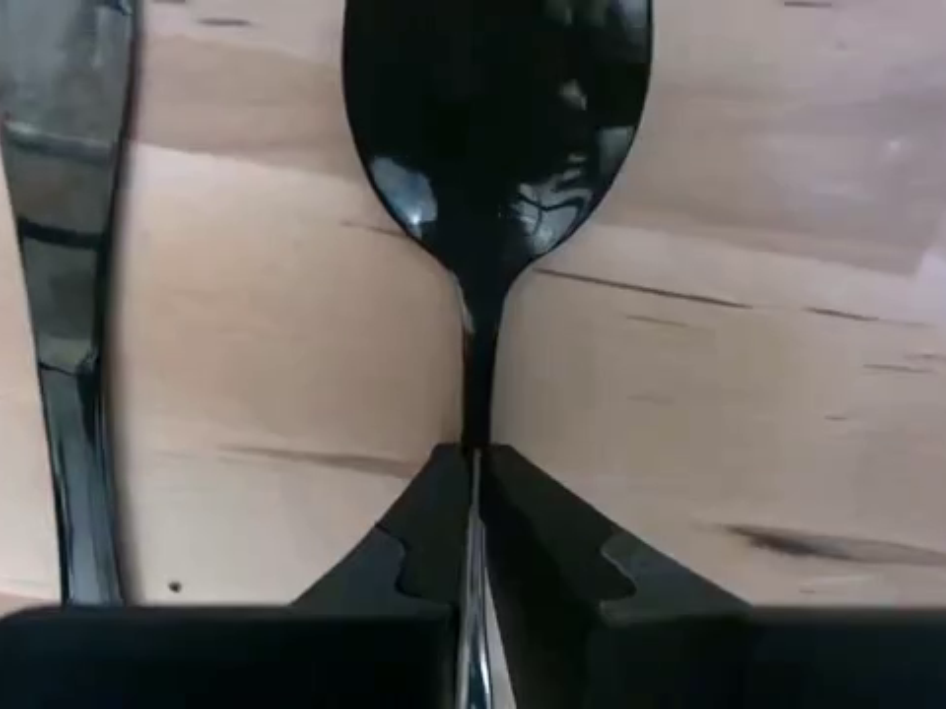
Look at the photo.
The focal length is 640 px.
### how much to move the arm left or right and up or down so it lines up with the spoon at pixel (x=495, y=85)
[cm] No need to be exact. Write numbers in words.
zero centimetres to the right / six centimetres up

